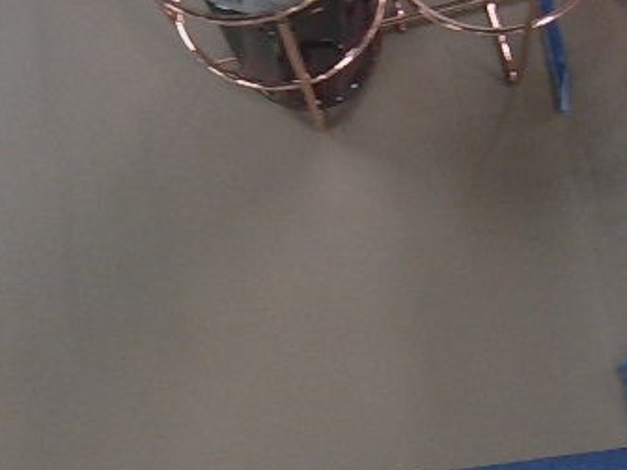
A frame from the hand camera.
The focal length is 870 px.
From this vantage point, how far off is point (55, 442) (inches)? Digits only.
14.9
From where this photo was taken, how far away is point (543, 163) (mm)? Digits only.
369
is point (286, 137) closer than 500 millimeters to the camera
yes
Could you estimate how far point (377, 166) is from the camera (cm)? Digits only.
38.1
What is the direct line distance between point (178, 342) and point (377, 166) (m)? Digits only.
0.115
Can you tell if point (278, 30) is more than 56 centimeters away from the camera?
no
